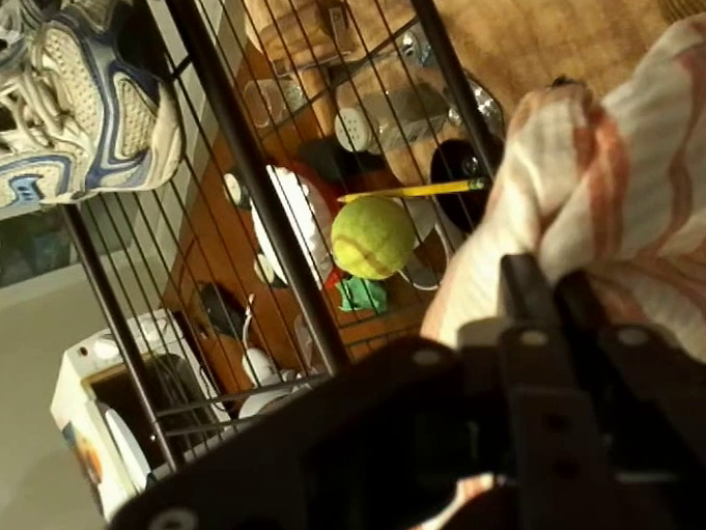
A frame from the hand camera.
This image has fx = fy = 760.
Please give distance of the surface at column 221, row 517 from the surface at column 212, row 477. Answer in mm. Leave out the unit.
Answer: 7
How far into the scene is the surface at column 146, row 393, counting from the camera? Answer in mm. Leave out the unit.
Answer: 648
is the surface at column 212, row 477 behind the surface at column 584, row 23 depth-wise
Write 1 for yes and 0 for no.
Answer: 0
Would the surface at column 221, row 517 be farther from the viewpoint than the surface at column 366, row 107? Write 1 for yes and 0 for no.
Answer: 0
